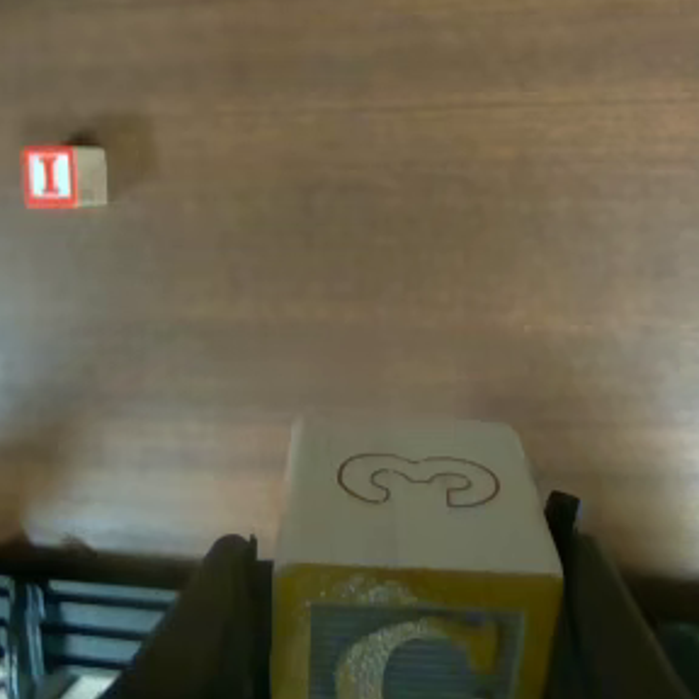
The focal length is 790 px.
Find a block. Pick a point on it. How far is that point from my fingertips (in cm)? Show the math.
Where the fingertips would meet: pixel (360, 583), depth ~ 9.5 cm
Block: pixel (421, 574), depth ~ 7.7 cm
Ahead = object depth - fingertip depth = 7.7 - 9.5 = -1.8 cm
Right of the fingertips ~ 0.6 cm
Down from the fingertips ~ -0.7 cm
Straight-line distance = sqrt(ahead**2 + right**2 + down**2) = sqrt((-1.8)**2 + 0.6**2 + (-0.7)**2) = 2.0 cm
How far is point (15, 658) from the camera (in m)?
0.46
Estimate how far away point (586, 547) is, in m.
0.09
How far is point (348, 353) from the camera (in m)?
0.41
